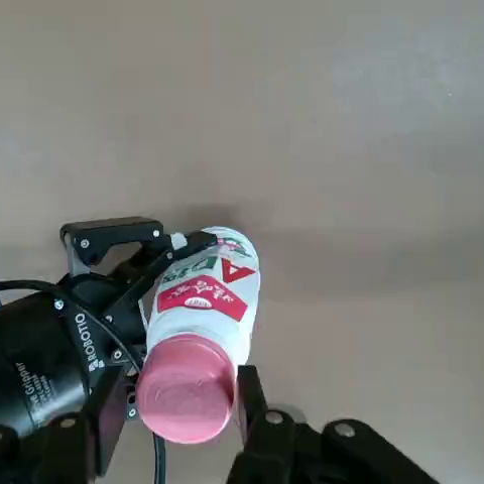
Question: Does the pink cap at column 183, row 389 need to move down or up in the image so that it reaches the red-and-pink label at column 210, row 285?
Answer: up

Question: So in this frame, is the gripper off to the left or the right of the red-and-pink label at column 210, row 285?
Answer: left

